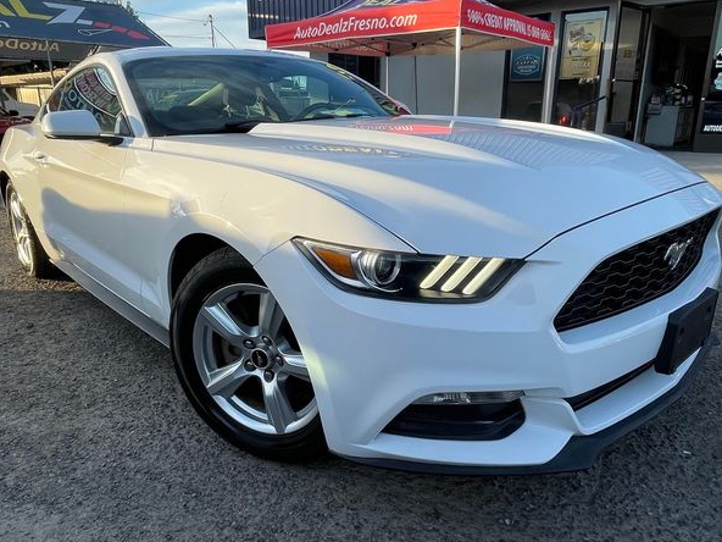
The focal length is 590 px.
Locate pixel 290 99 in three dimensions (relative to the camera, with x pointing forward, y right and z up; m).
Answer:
(3.14, -0.37, 0.90)

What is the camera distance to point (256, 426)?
2.12m

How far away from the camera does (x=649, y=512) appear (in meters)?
1.90

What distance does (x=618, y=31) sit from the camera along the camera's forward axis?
11216mm

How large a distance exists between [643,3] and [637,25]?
40 centimetres

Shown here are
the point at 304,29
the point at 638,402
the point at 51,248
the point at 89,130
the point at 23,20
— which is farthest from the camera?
the point at 23,20

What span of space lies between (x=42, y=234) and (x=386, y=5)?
705 cm

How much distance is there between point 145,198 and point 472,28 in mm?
6696

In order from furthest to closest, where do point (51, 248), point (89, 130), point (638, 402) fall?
point (51, 248), point (89, 130), point (638, 402)

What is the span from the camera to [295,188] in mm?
1801

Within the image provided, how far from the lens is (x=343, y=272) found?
5.41 feet

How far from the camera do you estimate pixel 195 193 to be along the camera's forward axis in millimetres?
2126

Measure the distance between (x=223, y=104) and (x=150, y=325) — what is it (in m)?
1.13

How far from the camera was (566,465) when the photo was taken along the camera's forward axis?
5.31ft

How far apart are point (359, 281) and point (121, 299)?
179cm

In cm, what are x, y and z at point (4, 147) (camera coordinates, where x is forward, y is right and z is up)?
(453, -272, 94)

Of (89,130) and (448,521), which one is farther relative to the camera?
(89,130)

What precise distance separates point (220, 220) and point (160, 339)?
83 centimetres

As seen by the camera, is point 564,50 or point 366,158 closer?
point 366,158

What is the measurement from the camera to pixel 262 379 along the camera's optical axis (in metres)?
2.08

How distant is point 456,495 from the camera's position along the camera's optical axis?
2.00 meters

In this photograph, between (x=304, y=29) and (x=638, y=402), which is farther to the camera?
(x=304, y=29)

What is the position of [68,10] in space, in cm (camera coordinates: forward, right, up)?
(1572, -772, 687)
